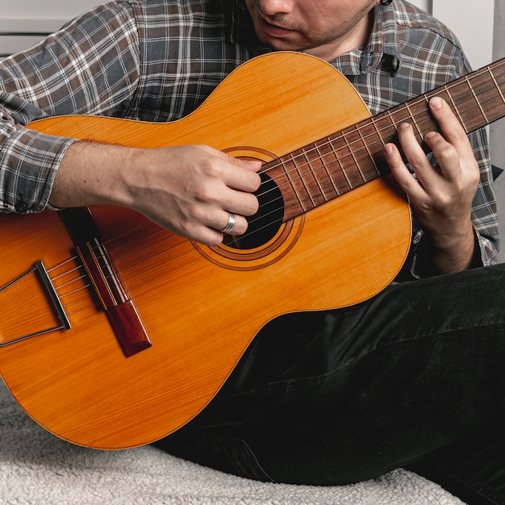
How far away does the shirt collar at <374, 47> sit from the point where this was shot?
127.6 cm
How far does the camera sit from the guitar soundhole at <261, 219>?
115.6 cm
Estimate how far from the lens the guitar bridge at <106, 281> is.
109.3 cm
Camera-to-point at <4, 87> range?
114.4 cm
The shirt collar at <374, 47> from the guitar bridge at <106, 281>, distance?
47.2 cm
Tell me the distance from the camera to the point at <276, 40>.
119.8 cm
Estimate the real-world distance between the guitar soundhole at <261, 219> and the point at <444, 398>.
29.0 cm
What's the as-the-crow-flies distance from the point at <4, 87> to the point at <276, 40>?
32.7 cm
